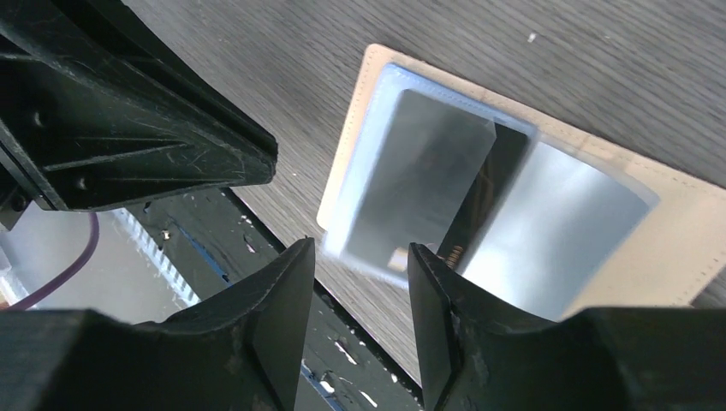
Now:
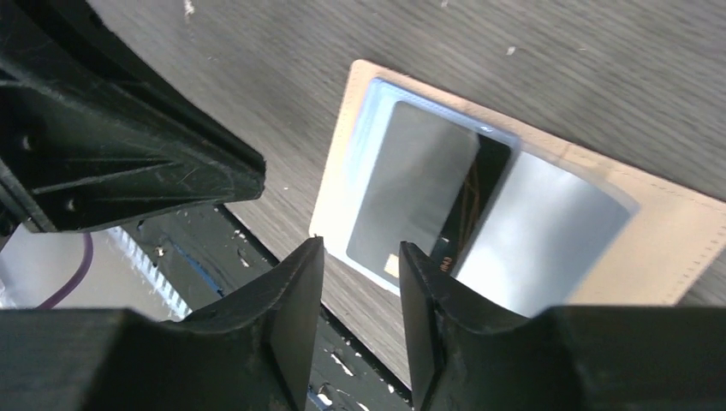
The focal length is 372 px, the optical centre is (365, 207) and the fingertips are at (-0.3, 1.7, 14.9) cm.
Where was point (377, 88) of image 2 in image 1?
[390, 74]
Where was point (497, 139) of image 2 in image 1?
[515, 128]
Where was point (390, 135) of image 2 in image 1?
[400, 124]
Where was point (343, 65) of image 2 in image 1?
[357, 49]
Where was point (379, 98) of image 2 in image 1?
[392, 85]
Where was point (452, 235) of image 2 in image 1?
[463, 226]
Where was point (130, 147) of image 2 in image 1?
[141, 127]
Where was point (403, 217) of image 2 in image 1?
[410, 210]
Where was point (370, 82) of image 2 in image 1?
[384, 67]
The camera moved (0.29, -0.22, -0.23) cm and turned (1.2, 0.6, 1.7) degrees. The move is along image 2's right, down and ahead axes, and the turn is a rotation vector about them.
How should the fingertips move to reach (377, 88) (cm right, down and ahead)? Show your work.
Same point in image 1: (390, 74)
Lens distortion: small
Without the rotation = (390, 74) rotated by (-1.2, -0.6, -1.7) degrees = (382, 82)
Shift in y = 82 - 88 = -6 px, too small to triangulate
Estimated depth ≈ 16.8 cm
Right of the camera = (x - centre x) · depth / focal length = (377 - 365) · 16.8 / 372 = 0.5 cm
Down from the camera = (y - centre y) · depth / focal length = (88 - 207) · 16.8 / 372 = -5.4 cm
Offset = (right, down, depth) - fingertips = (0.5, -5.4, 16.8) - (-0.3, 1.7, 14.9) = (0.8, -7.1, 1.9) cm
Between the fingers? no
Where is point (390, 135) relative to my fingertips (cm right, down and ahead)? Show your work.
Same point in image 1: (400, 124)
Lens distortion: small
Without the rotation = (400, 124) rotated by (-1.2, -0.6, -1.7) degrees = (394, 131)
Shift in x = 394 - 390 = 4 px, too small to triangulate
Estimated depth ≈ 16.9 cm
Right of the camera = (x - centre x) · depth / focal length = (390 - 365) · 16.9 / 372 = 1.1 cm
Down from the camera = (y - centre y) · depth / focal length = (135 - 207) · 16.9 / 372 = -3.3 cm
Offset = (right, down, depth) - fingertips = (1.1, -3.3, 16.9) - (-0.3, 1.7, 14.9) = (1.4, -5.0, 2.0) cm
Between the fingers? no
